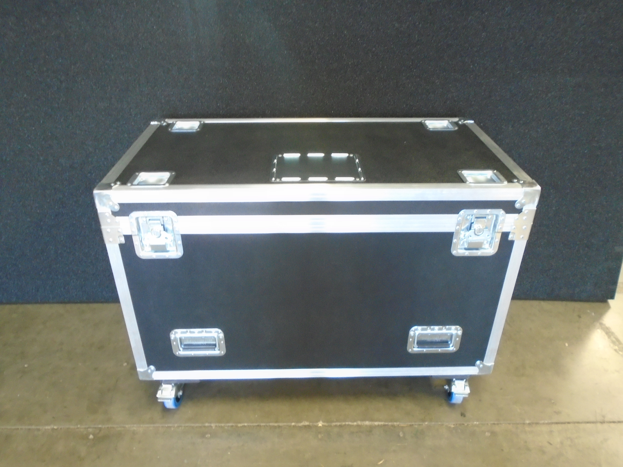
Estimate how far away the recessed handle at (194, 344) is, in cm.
125.5
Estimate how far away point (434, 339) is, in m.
1.26
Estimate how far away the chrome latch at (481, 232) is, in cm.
109.9
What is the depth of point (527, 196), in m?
1.05
